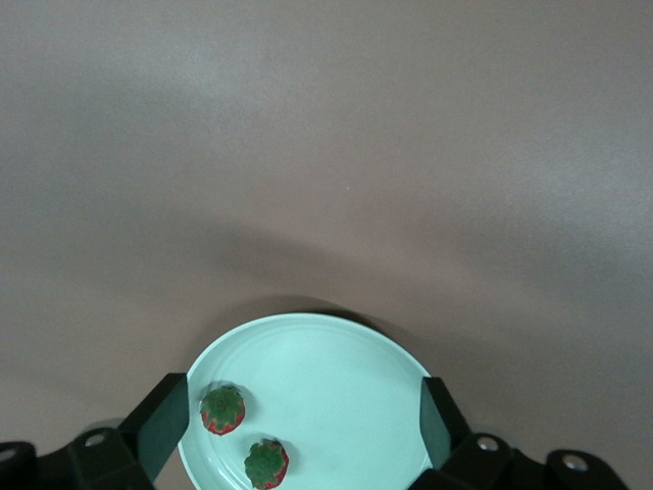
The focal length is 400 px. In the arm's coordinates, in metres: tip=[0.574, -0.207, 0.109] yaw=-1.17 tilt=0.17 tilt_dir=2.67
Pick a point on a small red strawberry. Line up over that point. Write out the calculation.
Small red strawberry: at (222, 407)
Where the gripper would land: (331, 320)
Offset right in the image: about -0.078 m
Offset up in the image: about -0.070 m
Image right, in the arm's axes = (cos(yaw), sin(yaw)) = (cos(-1.17), sin(-1.17)) = (0.390, -0.921)
Image up, in the arm's axes = (-sin(yaw), cos(yaw)) = (0.921, 0.390)
Move = offset right * image right + offset up * image up = -0.078 * (0.390, -0.921) + (-0.070) * (0.921, 0.390) = (-0.095, 0.045) m
Goal = tip + move = (0.574, -0.207) + (-0.095, 0.045) = (0.479, -0.162) m
Distance to move = sqrt((-0.095)^2 + 0.045^2) = 0.105 m
Lined up already (within 0.02 m)? 0.105 >= 0.02, so no
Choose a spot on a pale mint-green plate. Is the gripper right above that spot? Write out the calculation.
Pale mint-green plate: at (330, 387)
Where the gripper would land: (331, 320)
Offset right in the image: about -0.005 m
Offset up in the image: about -0.061 m
Image right, in the arm's axes = (cos(yaw), sin(yaw)) = (cos(-1.17), sin(-1.17)) = (0.390, -0.921)
Image up, in the arm's axes = (-sin(yaw), cos(yaw)) = (0.921, 0.390)
Move = offset right * image right + offset up * image up = -0.005 * (0.390, -0.921) + (-0.061) * (0.921, 0.390) = (-0.058, -0.019) m
Goal = tip + move = (0.574, -0.207) + (-0.058, -0.019) = (0.516, -0.226) m
Distance to move = sqrt((-0.058)^2 + (-0.019)^2) = 0.061 m
Lined up (within 0.02 m)? 0.061 >= 0.02, so no
